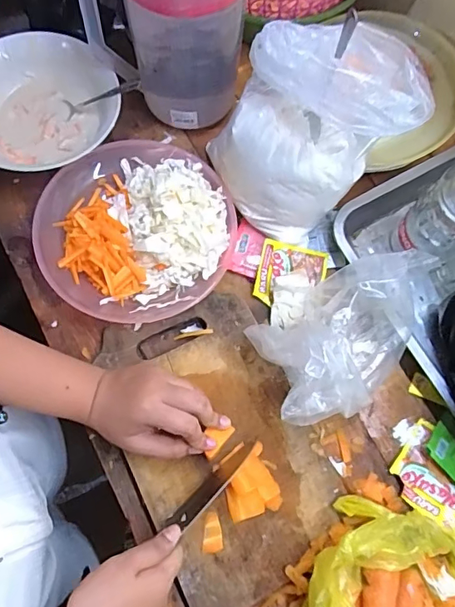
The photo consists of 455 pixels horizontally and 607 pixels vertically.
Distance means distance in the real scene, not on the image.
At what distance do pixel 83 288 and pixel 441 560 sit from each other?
1.488 feet

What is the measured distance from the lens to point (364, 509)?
45.6cm

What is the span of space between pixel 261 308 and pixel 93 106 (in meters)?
0.320

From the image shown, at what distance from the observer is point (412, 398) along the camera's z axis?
52.3 cm

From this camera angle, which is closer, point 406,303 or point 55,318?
point 406,303

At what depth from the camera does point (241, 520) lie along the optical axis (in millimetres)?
468

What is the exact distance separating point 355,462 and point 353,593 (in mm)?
120

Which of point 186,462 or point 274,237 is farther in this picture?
point 274,237

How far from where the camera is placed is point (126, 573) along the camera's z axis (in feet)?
1.256

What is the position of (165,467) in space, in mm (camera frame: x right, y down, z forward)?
(-62, 162, 480)

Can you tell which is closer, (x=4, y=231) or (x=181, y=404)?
(x=181, y=404)

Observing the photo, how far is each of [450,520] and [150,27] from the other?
586 mm

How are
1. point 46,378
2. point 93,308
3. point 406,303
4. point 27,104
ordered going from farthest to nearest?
point 27,104 > point 93,308 > point 406,303 > point 46,378

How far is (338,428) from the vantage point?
1.686 ft

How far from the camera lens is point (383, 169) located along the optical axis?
1.818 ft

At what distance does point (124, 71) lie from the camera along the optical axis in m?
0.570

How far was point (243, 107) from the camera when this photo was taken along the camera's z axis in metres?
0.466

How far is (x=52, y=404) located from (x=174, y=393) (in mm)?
106

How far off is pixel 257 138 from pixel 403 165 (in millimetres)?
190

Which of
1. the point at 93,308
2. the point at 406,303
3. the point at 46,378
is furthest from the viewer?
the point at 93,308

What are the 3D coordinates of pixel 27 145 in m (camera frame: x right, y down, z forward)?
(-0.237, -0.188, 0.568)

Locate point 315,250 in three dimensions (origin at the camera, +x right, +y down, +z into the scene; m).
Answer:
(0.101, -0.061, 0.553)

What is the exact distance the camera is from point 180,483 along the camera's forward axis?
0.476 m
